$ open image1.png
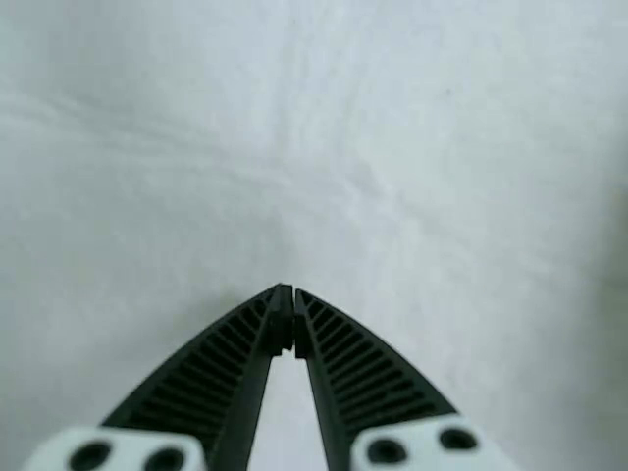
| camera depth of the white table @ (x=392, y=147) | 141 millimeters |
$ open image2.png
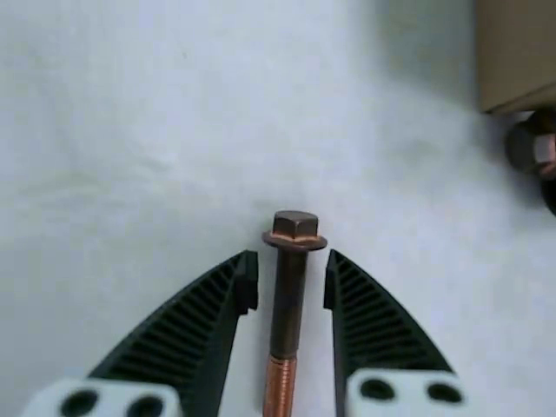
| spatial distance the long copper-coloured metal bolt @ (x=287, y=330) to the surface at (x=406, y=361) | 56 millimeters |
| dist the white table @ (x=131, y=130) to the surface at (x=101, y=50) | 31 millimeters |
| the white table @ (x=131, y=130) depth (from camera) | 145 millimeters |
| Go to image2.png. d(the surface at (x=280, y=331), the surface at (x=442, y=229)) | 67 millimeters |
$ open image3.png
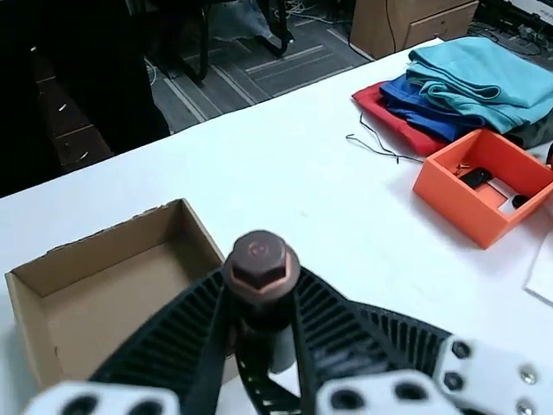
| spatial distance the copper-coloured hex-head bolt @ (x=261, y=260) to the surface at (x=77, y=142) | 1457 millimeters |
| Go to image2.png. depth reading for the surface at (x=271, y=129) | 141 millimeters |
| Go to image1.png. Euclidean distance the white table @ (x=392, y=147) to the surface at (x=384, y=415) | 86 millimeters |
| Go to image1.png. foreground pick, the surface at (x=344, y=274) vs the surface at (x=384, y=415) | The surface at (x=384, y=415) |
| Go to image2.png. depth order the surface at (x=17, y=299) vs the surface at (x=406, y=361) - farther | The surface at (x=17, y=299) |
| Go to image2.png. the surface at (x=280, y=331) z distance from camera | 133 millimeters |
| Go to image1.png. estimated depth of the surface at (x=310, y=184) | 141 millimeters |
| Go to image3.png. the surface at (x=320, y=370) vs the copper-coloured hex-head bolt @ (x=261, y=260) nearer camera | The surface at (x=320, y=370) |
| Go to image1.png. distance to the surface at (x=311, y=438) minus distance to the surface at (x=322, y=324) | 23 millimeters |
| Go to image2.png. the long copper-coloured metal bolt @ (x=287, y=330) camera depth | 133 millimeters |
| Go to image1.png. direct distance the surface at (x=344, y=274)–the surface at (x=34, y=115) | 111 millimeters |
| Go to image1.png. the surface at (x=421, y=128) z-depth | 141 millimeters |
